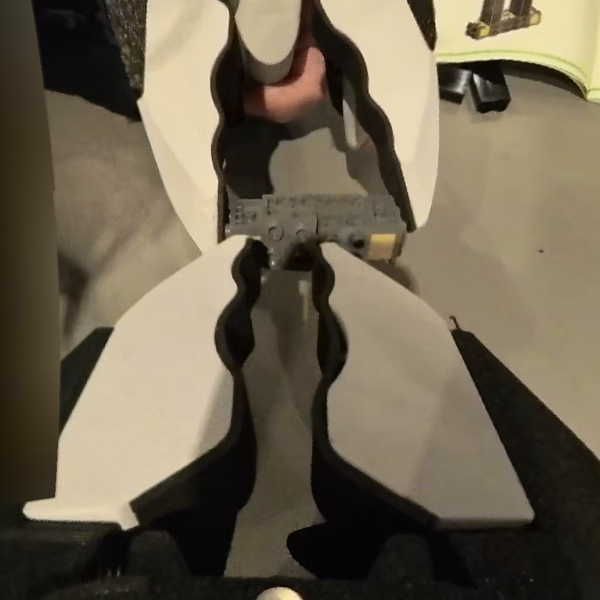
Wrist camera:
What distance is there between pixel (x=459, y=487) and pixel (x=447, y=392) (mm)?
18 mm.
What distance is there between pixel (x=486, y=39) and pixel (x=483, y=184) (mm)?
84 mm.
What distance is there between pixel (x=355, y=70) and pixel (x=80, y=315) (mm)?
162 mm.
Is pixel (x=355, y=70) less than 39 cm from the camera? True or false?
True.
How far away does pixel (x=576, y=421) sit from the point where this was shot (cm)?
21 cm.
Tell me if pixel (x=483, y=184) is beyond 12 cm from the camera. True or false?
True.
